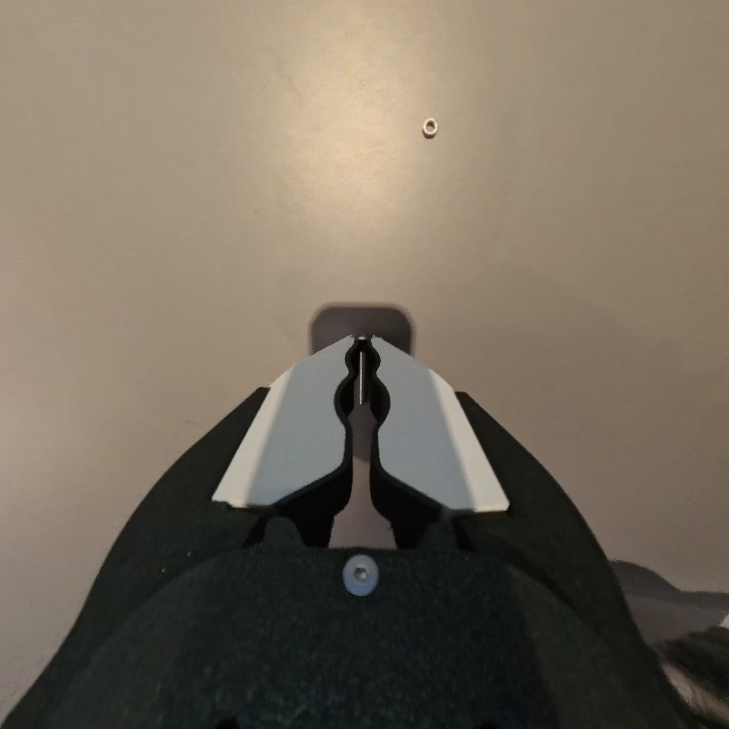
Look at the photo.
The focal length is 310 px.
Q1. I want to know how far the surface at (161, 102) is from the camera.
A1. Roughly 113 millimetres.

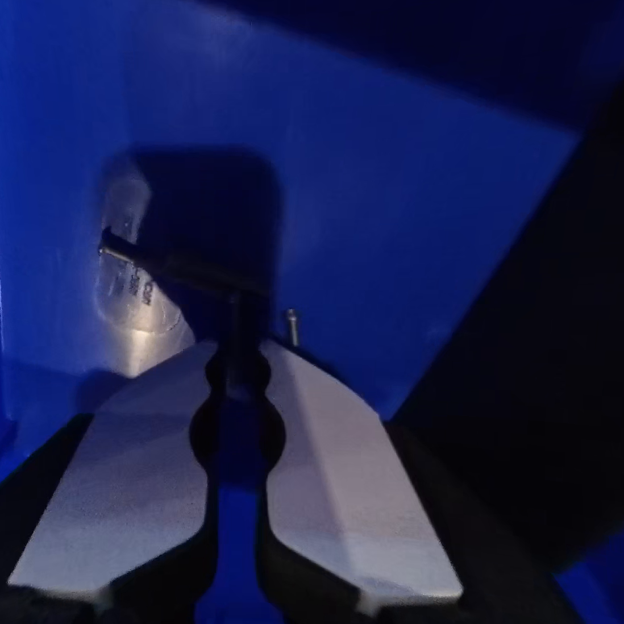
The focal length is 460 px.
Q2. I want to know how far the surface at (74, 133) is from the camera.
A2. Roughly 107 millimetres.

